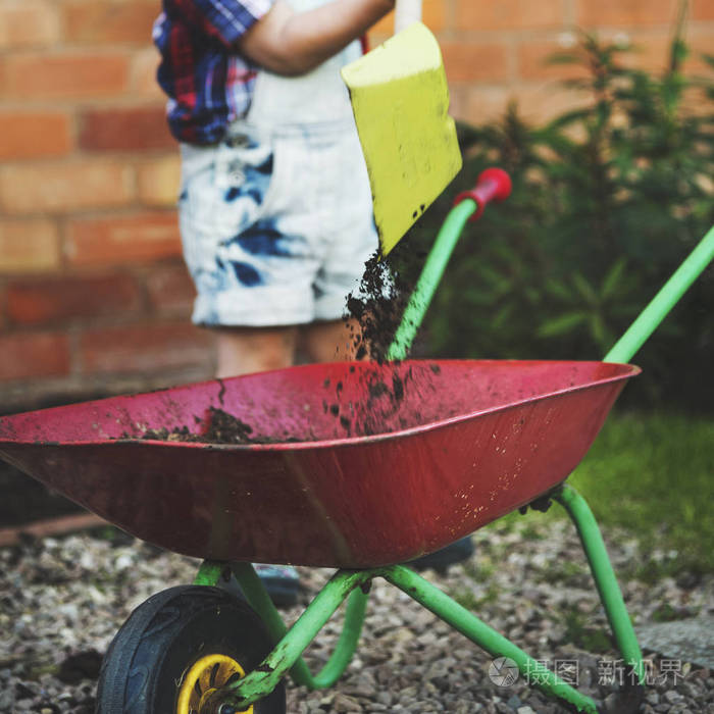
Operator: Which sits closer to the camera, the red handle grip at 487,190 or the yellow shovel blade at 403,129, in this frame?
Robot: the yellow shovel blade
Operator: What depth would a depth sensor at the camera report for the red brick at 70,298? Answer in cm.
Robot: ~284 centimetres
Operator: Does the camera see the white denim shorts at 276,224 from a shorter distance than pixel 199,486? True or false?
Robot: false
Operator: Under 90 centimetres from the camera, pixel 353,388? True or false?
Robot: false
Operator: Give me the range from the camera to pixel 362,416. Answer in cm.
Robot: ~169 centimetres
